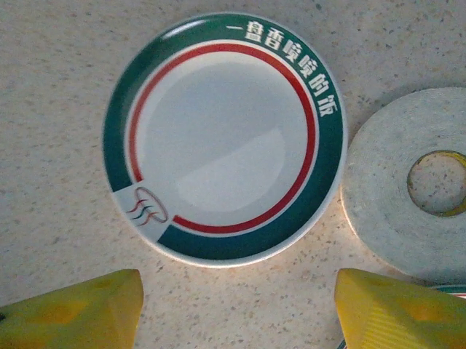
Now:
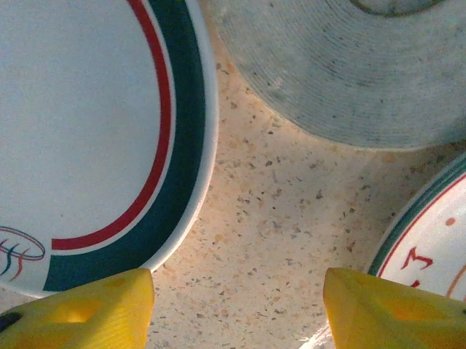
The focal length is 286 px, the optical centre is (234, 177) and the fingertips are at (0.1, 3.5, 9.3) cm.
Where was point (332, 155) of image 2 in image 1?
[364, 256]
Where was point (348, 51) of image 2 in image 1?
[397, 213]
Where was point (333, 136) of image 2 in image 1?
[370, 246]
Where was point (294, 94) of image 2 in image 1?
[363, 217]
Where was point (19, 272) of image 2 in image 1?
[145, 223]
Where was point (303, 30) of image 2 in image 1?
[382, 193]
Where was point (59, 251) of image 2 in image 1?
[176, 223]
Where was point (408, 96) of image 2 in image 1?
[414, 247]
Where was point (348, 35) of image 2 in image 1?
[400, 207]
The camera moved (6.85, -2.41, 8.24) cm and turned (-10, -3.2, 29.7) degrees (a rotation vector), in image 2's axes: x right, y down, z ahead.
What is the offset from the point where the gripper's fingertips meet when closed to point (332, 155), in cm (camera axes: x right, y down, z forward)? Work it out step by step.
Same point in image 1: (364, 256)
Lens distortion: small
Without the rotation = (364, 256) rotated by (10, 3.2, -29.7) degrees = (392, 129)
Shift in x = 392 − 332 = 60 px
Pixels from centre = 392 − 234 = 158 px
Depth = (focal length × move right − pixels from centre × move ahead) ÷ shift = (286 × 6.85 − 158 × 8.24) ÷ 60 = (1959.1 − 1301.92) ÷ 60 = 657.18 ÷ 60 = 11.0 cm
Right of the camera = (x − centre x) × depth ÷ focal length = (332 − 234) × 11.0 ÷ 286 = 3.8 cm
Down from the camera = (y − centre y) × depth ÷ focal length = (155 − 177) × 11.0 ÷ 286 = -0.8 cm
From the fingertips = (right, down, depth) − fingertips = (3.8, -0.8, 11.0) − (0.1, 3.5, 9.3) = (3.7, -4.3, 1.7) cm
Is that point where the fingertips would close? no
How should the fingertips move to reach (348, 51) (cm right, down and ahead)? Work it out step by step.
Same point in image 1: (397, 213)
Lens distortion: small
Without the rotation = (397, 213) rotated by (10, 3.2, -29.7) degrees = (405, 71)
Shift in x = 405 − 348 = 57 px
Pixels from centre = 405 − 234 = 171 px
Depth = (focal length × move right − pixels from centre × move ahead) ÷ shift = (286 × 6.85 − 171 × 8.24) ÷ 57 = (1959.1 − 1409.04) ÷ 57 = 550.06 ÷ 57 = 9.7 cm
Right of the camera = (x − centre x) × depth ÷ focal length = (348 − 234) × 9.7 ÷ 286 = 3.9 cm
Down from the camera = (y − centre y) × depth ÷ focal length = (51 − 177) × 9.7 ÷ 286 = -4.3 cm
From the fingertips = (right, down, depth) − fingertips = (3.9, -4.3, 9.7) − (0.1, 3.5, 9.3) = (3.8, -7.8, 0.4) cm
Is that point where the fingertips would close? no
